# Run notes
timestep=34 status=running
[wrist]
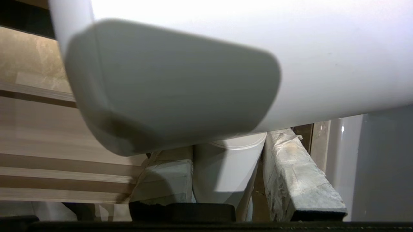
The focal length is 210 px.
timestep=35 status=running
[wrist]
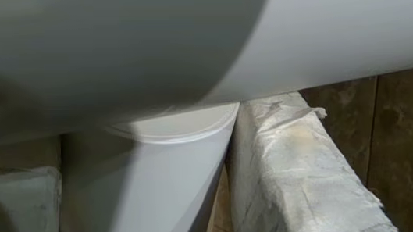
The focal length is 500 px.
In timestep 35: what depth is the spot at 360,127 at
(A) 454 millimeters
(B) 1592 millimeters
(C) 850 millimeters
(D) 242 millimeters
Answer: (A) 454 millimeters
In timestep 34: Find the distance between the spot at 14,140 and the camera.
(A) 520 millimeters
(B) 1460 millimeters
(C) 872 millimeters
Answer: (A) 520 millimeters
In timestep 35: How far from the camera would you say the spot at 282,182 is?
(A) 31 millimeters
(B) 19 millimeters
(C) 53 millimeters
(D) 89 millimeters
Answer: (D) 89 millimeters
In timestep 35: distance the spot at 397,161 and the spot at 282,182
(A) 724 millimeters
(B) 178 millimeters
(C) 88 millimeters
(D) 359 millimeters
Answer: (D) 359 millimeters
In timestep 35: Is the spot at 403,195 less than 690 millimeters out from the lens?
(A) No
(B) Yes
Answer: (B) Yes
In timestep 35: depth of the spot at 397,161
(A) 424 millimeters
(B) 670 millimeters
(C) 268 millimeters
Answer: (A) 424 millimeters
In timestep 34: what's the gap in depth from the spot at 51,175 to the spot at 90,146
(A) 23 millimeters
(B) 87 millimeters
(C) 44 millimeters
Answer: (B) 87 millimeters
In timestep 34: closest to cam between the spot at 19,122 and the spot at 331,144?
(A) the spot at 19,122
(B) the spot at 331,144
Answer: (B) the spot at 331,144
